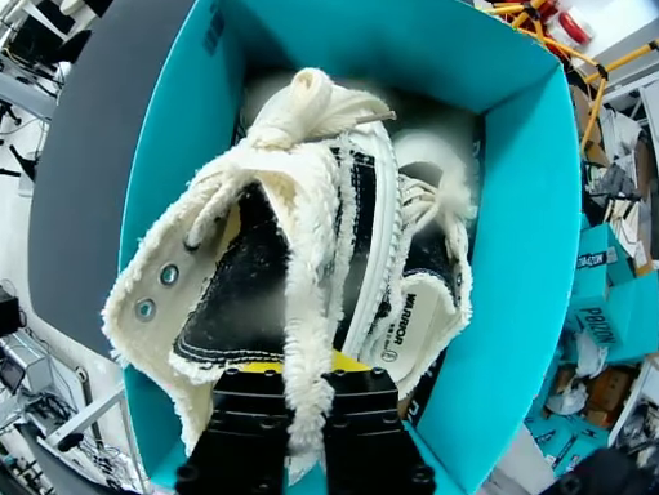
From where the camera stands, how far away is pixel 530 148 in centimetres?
17.8

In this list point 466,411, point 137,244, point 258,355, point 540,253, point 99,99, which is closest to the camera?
point 258,355

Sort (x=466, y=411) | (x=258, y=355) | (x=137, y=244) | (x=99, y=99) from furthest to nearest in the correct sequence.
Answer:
(x=99, y=99), (x=466, y=411), (x=137, y=244), (x=258, y=355)

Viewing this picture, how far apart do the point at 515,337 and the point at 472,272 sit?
8.8cm

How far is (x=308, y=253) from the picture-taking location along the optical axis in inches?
3.70

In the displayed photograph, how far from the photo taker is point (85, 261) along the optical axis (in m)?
0.259

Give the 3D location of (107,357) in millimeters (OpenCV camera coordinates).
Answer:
(-315, 161, 267)

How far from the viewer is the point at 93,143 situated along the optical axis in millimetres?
251

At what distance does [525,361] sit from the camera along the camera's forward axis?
15.1cm

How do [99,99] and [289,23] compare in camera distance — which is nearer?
[289,23]

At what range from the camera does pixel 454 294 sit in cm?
18.3

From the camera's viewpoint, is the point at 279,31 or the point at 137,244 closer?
the point at 137,244

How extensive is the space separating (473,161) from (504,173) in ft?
0.186

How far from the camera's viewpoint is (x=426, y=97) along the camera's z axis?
0.856ft

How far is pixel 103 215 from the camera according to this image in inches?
10.17

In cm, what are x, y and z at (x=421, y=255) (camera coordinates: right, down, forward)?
(6.2, 0.6, 17.7)

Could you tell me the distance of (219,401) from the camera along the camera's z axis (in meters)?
0.071

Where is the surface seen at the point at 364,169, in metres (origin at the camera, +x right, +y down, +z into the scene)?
(0.017, -0.037, 0.124)

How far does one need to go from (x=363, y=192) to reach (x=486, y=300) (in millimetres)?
176

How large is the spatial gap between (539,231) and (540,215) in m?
0.012

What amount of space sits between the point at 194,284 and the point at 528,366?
224 millimetres

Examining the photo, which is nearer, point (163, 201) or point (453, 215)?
point (163, 201)

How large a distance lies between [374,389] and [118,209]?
1.131 feet
